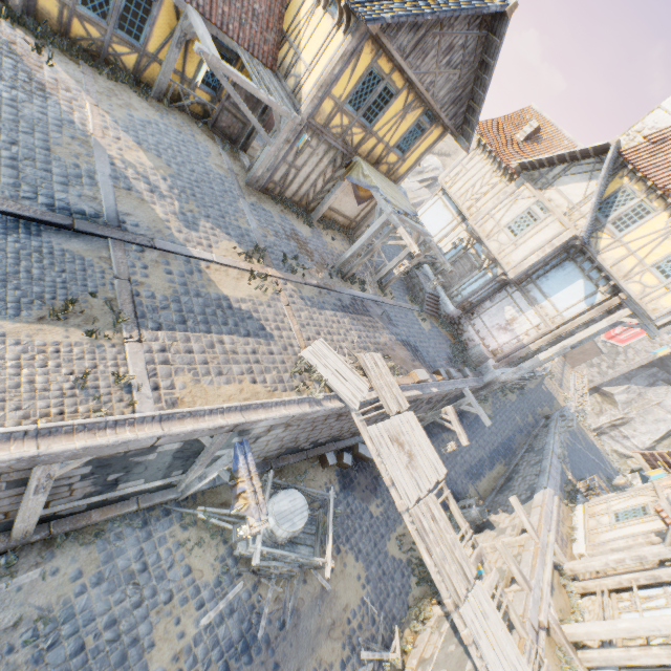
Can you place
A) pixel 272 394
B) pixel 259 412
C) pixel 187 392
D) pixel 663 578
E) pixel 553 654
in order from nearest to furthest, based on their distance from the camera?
pixel 187 392, pixel 259 412, pixel 272 394, pixel 553 654, pixel 663 578

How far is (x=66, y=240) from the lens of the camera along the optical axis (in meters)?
6.17

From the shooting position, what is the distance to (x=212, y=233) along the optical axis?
30.1 feet

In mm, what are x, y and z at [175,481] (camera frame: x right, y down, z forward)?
(-3584, 3278, 7520)

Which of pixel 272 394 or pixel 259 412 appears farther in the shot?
pixel 272 394

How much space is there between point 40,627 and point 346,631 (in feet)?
22.4

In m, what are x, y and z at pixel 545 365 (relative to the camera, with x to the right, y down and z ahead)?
(18.83, 2.68, 30.05)

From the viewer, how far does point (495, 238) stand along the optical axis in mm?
16703

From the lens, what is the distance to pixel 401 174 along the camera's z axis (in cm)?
1456

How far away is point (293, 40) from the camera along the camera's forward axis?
11.2 metres

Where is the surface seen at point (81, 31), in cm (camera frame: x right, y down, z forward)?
(-715, -853, 943)

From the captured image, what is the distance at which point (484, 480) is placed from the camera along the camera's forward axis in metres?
17.7

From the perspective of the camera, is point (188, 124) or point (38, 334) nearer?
point (38, 334)

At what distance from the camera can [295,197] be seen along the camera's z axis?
44.0 feet

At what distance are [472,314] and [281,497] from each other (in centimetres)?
1440

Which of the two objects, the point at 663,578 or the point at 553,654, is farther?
the point at 663,578

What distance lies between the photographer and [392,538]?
11.7m

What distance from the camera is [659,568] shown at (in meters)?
10.0

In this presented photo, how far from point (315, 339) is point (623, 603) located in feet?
40.6

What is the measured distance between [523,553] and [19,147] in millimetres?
17181

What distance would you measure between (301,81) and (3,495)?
41.5ft

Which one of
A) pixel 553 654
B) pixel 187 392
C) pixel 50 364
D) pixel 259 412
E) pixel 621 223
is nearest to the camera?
pixel 50 364

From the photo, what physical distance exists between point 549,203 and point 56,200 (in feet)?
58.9
